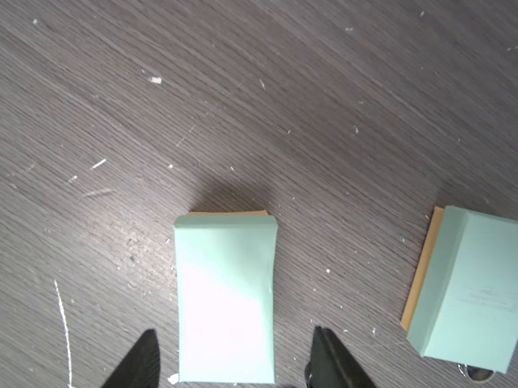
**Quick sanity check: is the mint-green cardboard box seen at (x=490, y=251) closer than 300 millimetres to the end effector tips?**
yes

